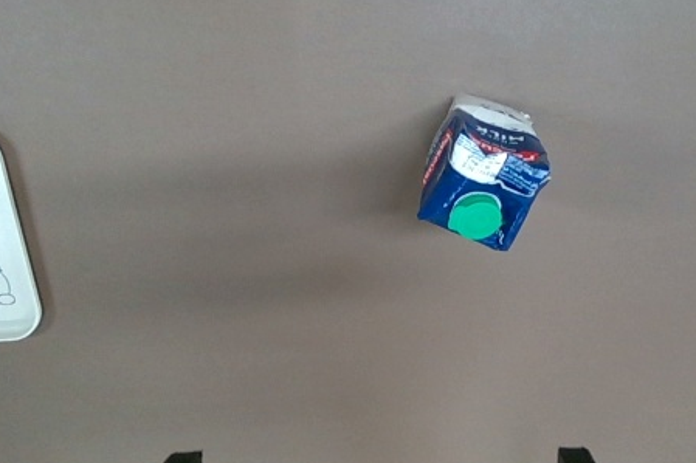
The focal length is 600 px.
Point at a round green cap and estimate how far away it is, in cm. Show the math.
Pixel: (476, 216)
Edges: (450, 216), (501, 216)
Size in the image = 501 − 450 = 51 px
True size ≈ 3.3 cm
Depth = focal length × true size ÷ size in the image = 600 × 3.3 ÷ 51 = 38.8 cm
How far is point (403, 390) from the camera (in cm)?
64.6
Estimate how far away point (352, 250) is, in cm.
60.3
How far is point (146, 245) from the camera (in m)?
0.600
